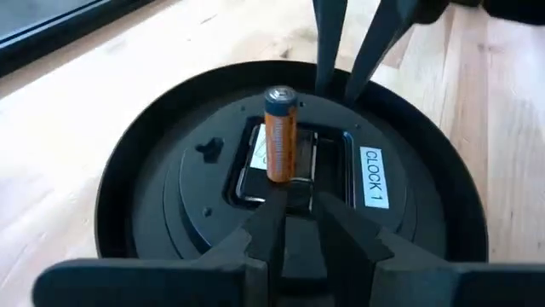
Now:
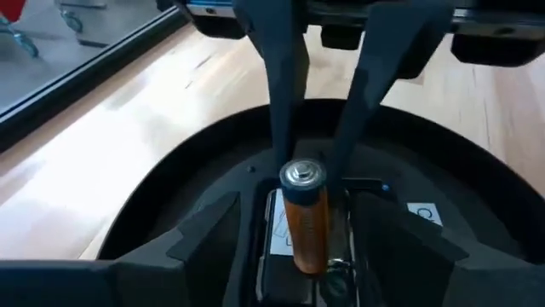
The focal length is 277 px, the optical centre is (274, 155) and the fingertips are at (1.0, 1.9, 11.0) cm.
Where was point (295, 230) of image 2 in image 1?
[269, 138]
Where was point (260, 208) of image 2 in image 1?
[246, 136]
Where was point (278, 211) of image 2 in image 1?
[260, 140]
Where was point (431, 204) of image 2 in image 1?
[378, 149]
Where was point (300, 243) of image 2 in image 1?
[271, 152]
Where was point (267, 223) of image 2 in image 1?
[250, 146]
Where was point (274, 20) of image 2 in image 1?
out of view
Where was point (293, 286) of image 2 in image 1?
[263, 190]
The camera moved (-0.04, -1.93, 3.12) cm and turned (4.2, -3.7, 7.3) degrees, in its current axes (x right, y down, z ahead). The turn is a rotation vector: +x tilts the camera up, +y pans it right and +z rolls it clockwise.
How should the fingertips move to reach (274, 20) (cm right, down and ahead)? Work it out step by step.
Match in image 1: out of view, so can't triangulate
Depth by eye ≈ 11.8 cm
Right of the camera = (x - centre x) · depth / focal length = (274 - 274) · 11.8 / 277 = 0.0 cm
Down from the camera = (y - centre y) · depth / focal length = (20 - 155) · 11.8 / 277 = -5.8 cm
Offset = (right, down, depth) - fingertips = (0.0, -5.8, 11.8) - (1.0, 1.9, 11.0) = (-1.0, -7.7, 0.8) cm
Between the fingers? no
